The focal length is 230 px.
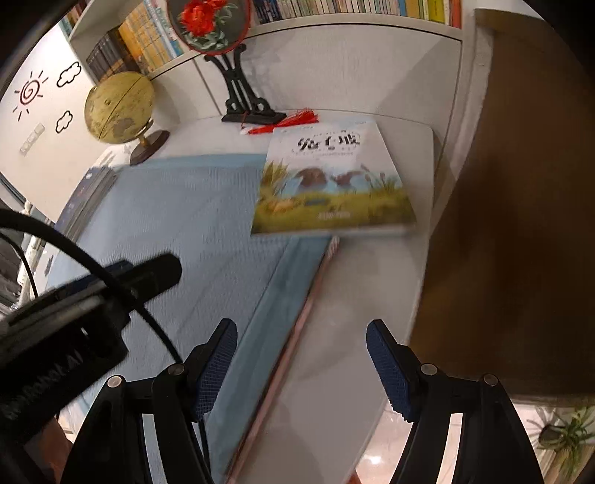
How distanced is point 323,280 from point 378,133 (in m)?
0.231

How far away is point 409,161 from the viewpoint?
0.247m

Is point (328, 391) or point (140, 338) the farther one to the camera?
point (140, 338)

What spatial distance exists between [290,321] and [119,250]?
0.977ft

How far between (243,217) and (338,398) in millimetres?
198

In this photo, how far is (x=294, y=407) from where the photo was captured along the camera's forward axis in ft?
0.502

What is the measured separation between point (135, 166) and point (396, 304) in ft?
1.873

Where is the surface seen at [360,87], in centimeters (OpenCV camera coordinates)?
(10.0, -28.9, 28.7)

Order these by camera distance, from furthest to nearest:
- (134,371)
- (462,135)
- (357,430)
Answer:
(462,135), (134,371), (357,430)

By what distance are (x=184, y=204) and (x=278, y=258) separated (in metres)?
0.172

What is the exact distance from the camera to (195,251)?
236mm

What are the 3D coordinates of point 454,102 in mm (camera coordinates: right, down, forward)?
(243, -251, 231)

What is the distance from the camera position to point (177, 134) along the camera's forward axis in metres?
0.423

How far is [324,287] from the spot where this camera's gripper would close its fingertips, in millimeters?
70

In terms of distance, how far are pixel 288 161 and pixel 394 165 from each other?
0.429 ft

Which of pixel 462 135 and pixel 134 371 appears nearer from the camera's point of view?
pixel 134 371

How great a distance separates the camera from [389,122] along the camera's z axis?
0.290 m

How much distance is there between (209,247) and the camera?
0.768 feet

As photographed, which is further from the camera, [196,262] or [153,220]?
[153,220]

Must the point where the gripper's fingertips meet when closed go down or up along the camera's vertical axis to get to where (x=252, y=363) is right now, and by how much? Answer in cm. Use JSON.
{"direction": "down", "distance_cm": 4.6}

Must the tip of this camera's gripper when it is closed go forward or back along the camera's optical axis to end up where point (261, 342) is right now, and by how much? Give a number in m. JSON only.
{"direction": "forward", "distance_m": 0.051}

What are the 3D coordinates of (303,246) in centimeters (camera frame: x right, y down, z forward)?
(0.3, -1.5, 21.1)

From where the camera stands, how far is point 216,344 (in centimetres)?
8.8

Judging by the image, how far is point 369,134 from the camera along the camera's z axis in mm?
275

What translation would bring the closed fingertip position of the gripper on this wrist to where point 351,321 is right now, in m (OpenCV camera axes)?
(0.040, 0.010, 0.048)

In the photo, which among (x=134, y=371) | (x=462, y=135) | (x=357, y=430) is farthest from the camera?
(x=462, y=135)

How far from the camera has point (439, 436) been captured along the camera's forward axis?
0.137ft
